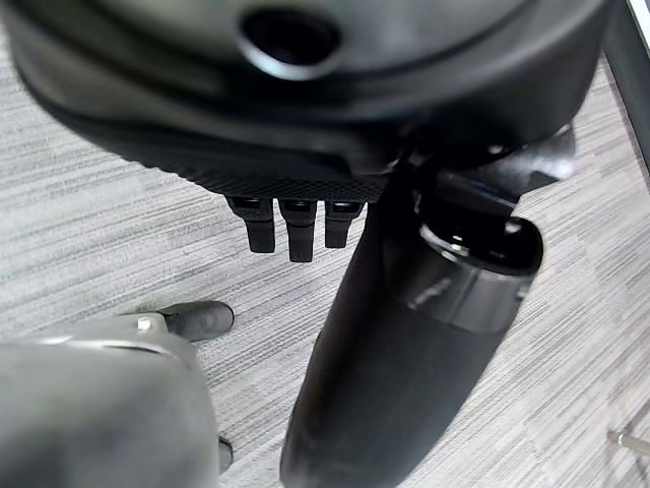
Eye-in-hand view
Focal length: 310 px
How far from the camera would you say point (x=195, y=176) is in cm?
8.1 cm
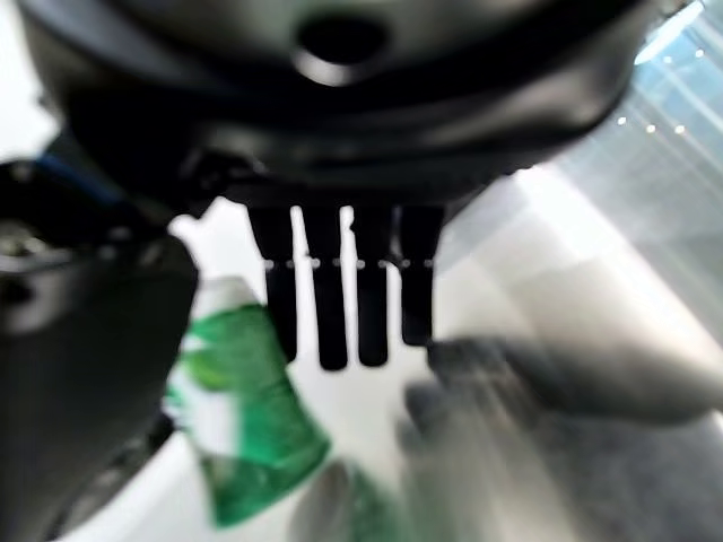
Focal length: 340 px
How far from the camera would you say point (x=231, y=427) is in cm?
8.1 cm
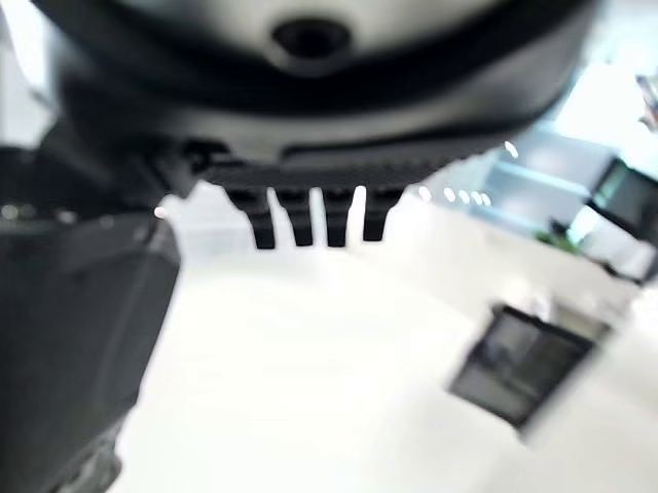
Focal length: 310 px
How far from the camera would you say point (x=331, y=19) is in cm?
4.5 cm
